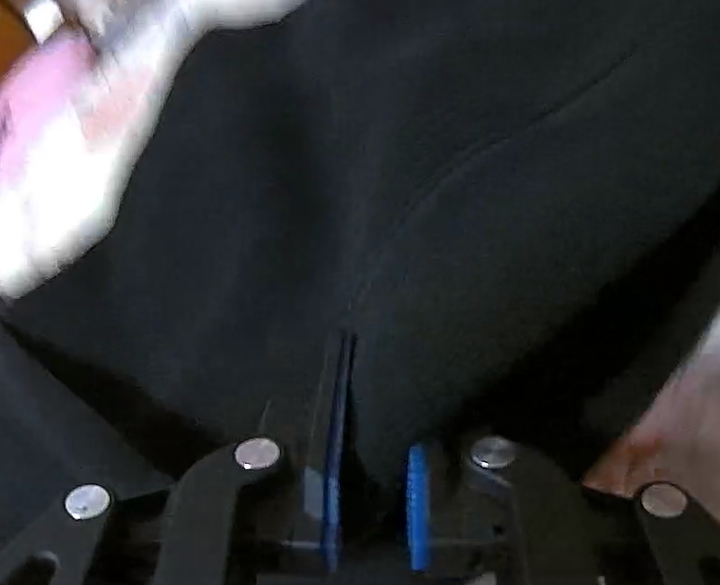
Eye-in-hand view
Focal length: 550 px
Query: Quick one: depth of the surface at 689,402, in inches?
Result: 4.9 in.
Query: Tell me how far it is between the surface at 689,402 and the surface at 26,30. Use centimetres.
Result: 172.6 cm.
